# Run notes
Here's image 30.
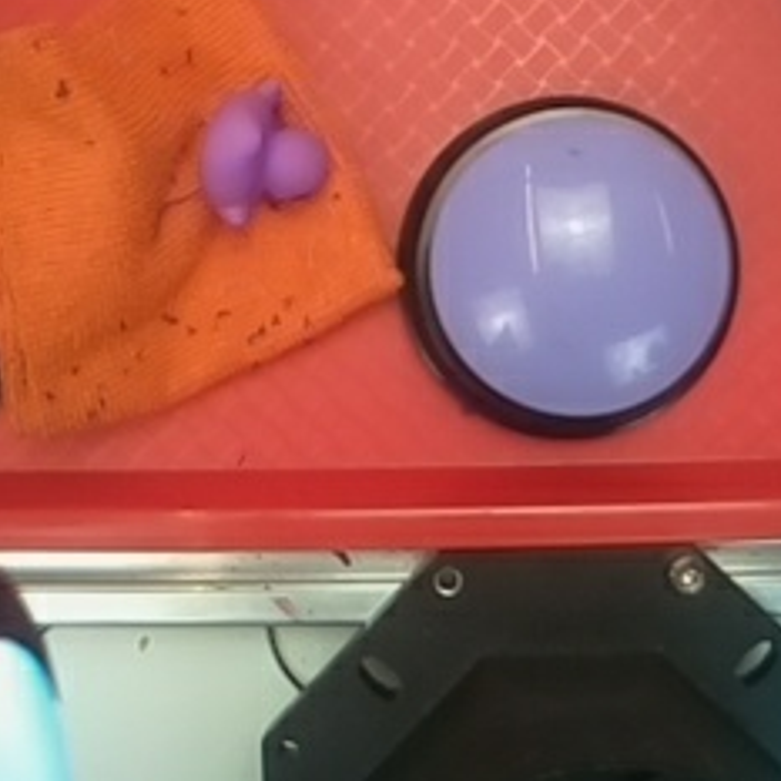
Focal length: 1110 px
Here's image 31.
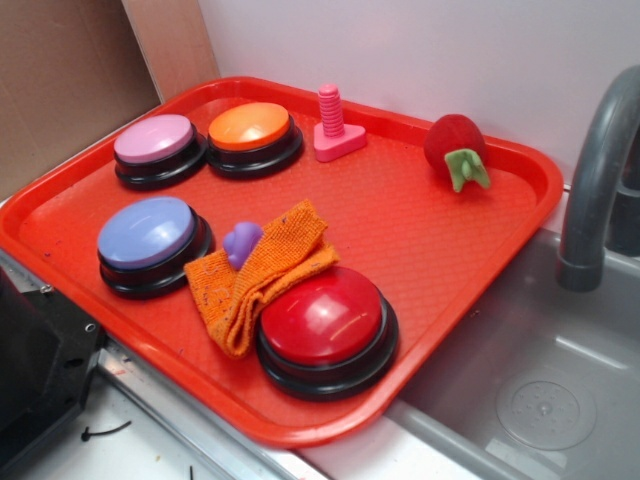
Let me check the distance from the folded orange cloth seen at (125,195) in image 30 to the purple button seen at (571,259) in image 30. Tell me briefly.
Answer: Roughly 4.0 in.
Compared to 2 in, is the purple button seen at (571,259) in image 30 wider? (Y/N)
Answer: Y
